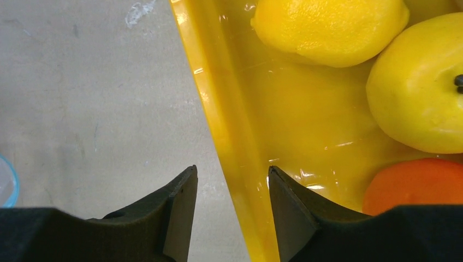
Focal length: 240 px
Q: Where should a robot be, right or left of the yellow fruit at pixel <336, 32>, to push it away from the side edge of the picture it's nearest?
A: Right
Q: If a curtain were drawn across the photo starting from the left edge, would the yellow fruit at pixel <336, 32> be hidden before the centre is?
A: No
